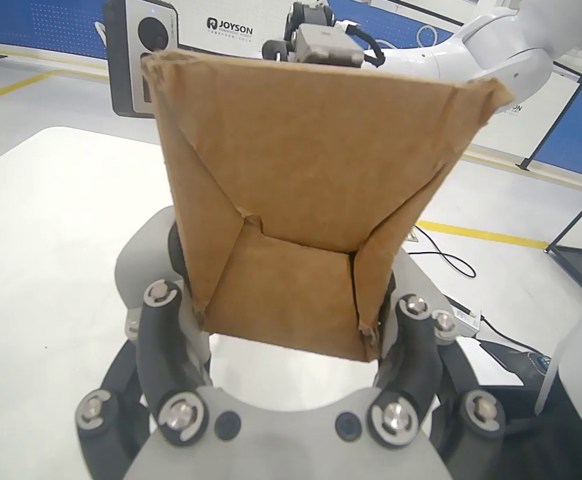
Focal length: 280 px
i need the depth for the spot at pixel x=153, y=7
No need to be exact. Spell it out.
Six inches
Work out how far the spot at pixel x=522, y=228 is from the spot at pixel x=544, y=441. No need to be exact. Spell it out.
Seventy-nine inches
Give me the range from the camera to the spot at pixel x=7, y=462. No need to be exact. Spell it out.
Seven inches
